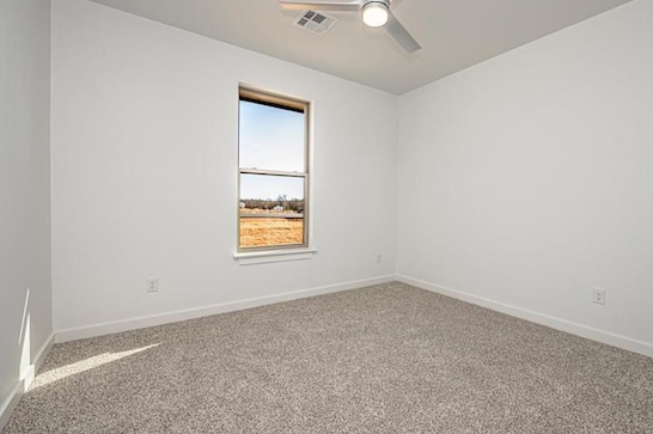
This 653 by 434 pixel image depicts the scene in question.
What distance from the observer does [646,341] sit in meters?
2.14

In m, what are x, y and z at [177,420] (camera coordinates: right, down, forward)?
(-0.70, 0.96, 1.57)

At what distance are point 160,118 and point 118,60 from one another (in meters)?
0.51

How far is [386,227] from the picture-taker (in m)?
4.27

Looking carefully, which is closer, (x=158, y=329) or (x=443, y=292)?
(x=158, y=329)

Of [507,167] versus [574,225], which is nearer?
[574,225]

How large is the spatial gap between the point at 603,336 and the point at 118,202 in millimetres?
3967

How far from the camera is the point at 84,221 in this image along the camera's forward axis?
8.30 feet

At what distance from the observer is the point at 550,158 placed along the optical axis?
2.67 meters

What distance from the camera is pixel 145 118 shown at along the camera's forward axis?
273 cm

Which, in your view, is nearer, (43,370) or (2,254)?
(2,254)

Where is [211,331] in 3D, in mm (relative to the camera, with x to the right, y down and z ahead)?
(-928, 933, 2661)

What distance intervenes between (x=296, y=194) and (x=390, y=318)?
1.73 metres

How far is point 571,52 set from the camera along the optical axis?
2491 millimetres

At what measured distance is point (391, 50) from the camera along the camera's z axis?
303 cm

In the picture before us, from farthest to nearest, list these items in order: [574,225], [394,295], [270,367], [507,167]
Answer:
1. [394,295]
2. [507,167]
3. [574,225]
4. [270,367]

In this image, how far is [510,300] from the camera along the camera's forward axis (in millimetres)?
2998

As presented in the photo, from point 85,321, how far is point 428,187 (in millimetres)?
3580

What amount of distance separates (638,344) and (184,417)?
2997 millimetres

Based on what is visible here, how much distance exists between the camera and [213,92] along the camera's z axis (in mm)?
3007

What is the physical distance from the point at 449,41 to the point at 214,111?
7.48ft

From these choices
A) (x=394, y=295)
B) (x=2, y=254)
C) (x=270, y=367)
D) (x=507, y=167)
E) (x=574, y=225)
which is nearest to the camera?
(x=2, y=254)

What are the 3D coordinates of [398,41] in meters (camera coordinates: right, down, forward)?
(0.49, -1.18, 2.06)
